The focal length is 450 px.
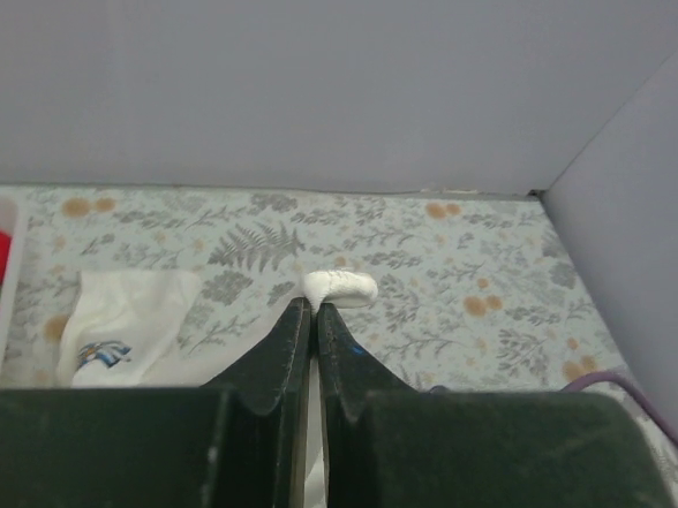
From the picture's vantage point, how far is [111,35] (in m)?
0.538

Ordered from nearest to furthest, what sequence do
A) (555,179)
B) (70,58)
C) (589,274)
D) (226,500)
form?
(226,500)
(70,58)
(589,274)
(555,179)

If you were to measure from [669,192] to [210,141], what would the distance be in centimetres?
73.3

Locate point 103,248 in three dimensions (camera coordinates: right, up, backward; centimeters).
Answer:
(-34.3, 0.8, -63.9)

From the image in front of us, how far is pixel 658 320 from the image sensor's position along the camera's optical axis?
0.750 metres

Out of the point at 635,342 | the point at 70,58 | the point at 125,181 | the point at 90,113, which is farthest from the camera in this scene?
the point at 635,342

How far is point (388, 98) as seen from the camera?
702 mm

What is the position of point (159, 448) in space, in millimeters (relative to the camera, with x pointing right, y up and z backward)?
(-12, -14, -31)

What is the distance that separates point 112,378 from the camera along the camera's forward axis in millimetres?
540

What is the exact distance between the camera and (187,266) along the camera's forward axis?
2.161 feet

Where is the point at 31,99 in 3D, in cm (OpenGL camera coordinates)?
(-41.2, 20.7, -58.3)

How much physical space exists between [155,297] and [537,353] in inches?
23.32

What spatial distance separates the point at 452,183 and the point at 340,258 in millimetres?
311

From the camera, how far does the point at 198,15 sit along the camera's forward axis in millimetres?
542

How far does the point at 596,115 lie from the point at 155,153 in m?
0.764

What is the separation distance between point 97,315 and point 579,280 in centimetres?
81.1

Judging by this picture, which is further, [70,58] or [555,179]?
[555,179]

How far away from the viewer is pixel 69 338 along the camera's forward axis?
0.555 m

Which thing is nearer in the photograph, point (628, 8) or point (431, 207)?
point (628, 8)

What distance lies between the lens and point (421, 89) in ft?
2.297

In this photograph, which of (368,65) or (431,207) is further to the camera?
(431,207)

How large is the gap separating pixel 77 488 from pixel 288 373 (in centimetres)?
5.8

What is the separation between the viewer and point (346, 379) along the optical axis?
0.272 feet
